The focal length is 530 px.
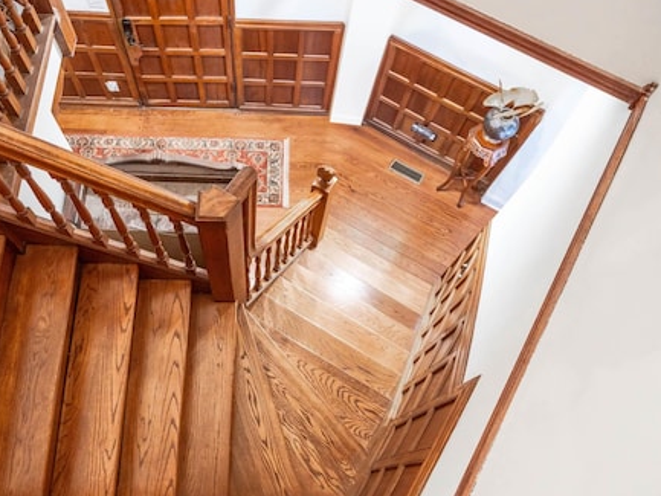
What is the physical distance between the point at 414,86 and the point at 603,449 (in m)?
3.68

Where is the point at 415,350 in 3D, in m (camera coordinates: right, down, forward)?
(0.50, 0.60, 3.09)

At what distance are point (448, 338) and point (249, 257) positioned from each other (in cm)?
103

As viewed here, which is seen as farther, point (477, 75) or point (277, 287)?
point (477, 75)

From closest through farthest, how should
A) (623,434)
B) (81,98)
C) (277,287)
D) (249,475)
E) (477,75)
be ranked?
(623,434) < (249,475) < (277,287) < (477,75) < (81,98)

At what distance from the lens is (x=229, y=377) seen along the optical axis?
2178 millimetres

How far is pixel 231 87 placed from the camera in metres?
4.74

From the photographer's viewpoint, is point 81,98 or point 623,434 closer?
point 623,434

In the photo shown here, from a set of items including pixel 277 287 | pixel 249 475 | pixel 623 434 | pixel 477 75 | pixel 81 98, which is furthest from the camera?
pixel 81 98

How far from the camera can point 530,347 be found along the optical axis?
1.37m

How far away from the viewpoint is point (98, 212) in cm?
360

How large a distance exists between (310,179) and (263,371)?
193 centimetres

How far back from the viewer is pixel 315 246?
3555mm

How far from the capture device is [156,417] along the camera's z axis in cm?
192

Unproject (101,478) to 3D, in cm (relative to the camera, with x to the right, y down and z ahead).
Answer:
(-73, 74, 173)

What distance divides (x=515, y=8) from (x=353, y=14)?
2712mm

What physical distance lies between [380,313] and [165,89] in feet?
9.45

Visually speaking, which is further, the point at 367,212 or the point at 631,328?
the point at 367,212

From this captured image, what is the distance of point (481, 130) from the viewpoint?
11.7 feet

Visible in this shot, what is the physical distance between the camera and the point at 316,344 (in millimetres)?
2956

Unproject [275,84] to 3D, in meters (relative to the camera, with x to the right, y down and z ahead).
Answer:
(-0.46, -1.40, 4.66)

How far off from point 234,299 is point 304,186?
1.97 metres

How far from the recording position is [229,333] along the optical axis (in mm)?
2232
